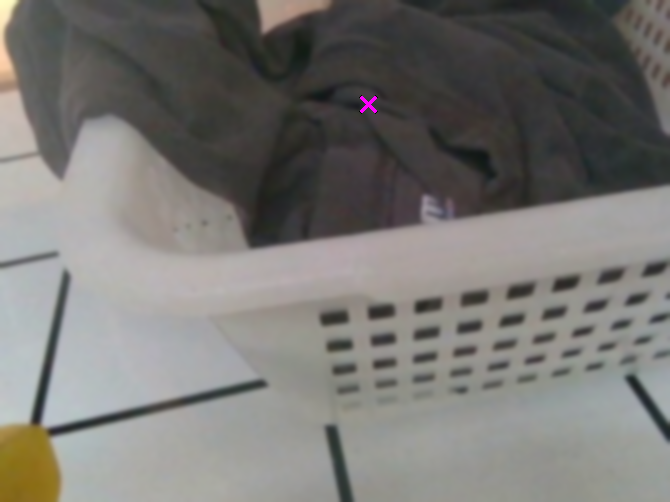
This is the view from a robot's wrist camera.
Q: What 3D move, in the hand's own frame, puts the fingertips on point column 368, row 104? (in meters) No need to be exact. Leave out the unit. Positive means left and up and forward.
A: (0.00, 0.01, 0.16)
